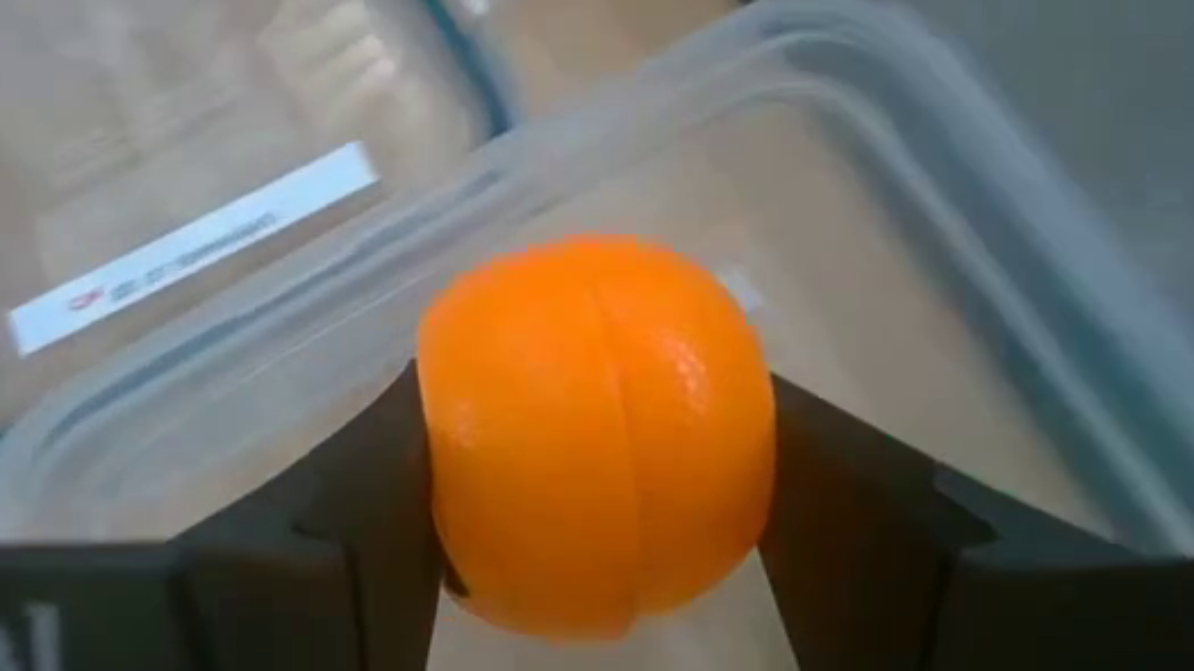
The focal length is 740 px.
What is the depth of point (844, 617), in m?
0.076
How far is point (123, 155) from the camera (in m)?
0.188
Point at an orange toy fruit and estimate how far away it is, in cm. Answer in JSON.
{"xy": [601, 403], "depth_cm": 8.2}
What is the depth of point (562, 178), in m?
0.124
